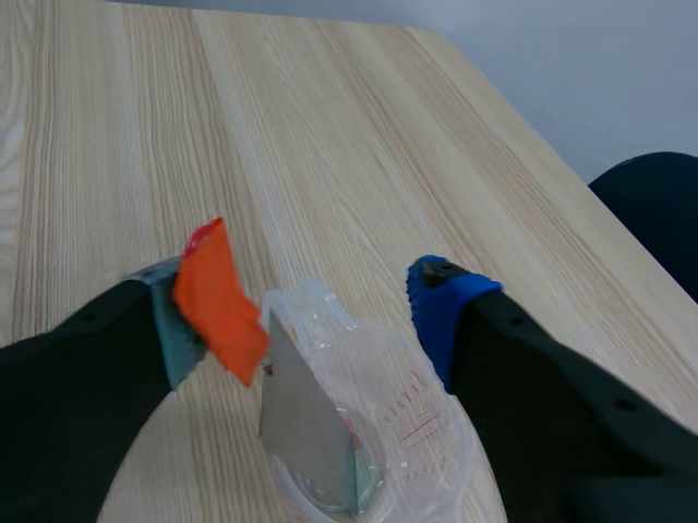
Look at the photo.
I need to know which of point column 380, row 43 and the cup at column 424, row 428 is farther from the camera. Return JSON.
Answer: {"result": "point column 380, row 43"}
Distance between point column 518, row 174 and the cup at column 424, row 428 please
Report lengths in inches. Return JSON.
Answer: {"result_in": 13.9}
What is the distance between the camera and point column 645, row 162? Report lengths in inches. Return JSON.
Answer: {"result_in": 18.9}
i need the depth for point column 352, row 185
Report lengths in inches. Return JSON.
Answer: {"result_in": 15.8}
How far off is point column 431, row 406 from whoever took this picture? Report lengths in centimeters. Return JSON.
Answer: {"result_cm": 21.9}
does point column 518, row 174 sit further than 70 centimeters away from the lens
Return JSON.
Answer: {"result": false}
